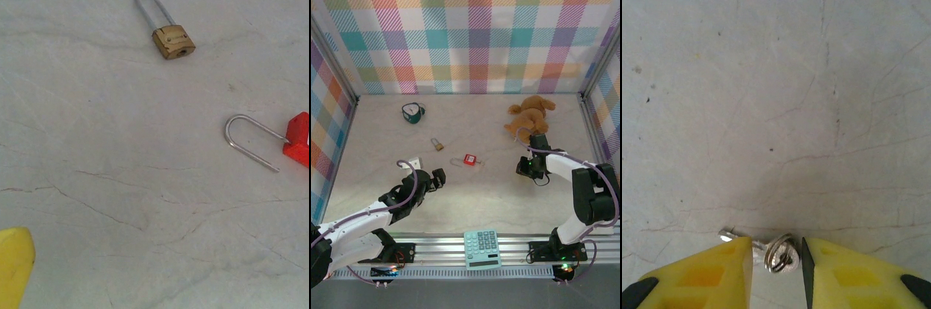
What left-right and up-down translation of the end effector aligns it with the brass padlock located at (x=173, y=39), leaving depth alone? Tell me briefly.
Shift 0.0 cm left and 3.7 cm up.

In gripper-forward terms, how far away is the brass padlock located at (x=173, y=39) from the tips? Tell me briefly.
Around 18.4 cm to go.

